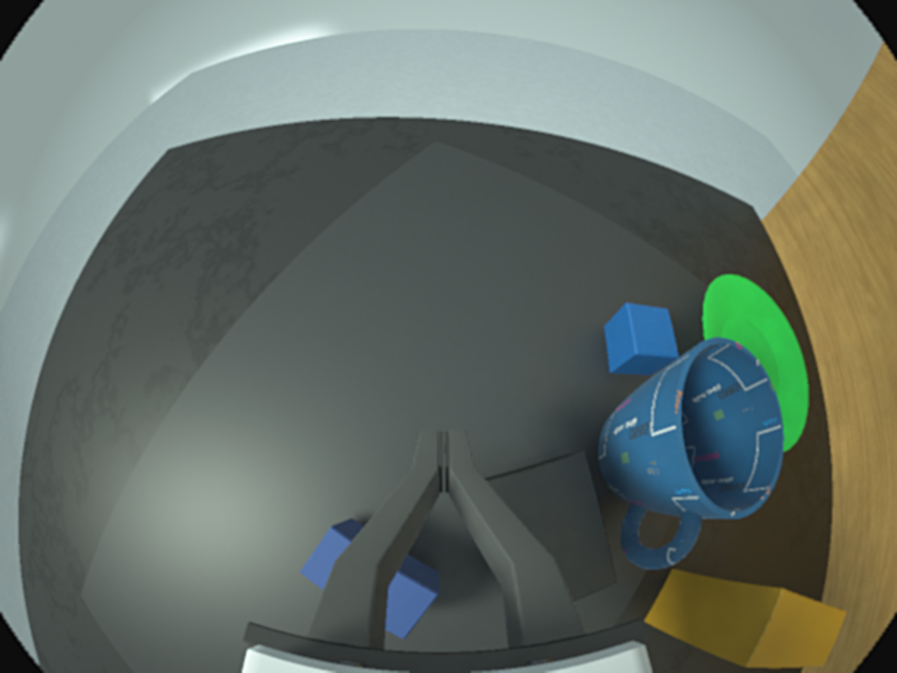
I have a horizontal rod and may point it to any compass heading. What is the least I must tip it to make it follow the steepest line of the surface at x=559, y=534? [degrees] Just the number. 0
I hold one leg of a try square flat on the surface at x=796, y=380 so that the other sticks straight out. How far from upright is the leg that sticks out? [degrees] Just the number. 25
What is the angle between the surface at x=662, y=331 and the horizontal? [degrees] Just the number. 0
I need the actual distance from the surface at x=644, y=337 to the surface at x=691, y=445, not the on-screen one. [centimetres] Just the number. 8
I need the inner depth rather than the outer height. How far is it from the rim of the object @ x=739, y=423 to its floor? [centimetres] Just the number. 8
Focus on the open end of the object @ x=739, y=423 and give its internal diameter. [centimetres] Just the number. 8
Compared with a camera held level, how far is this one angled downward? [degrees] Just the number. 65
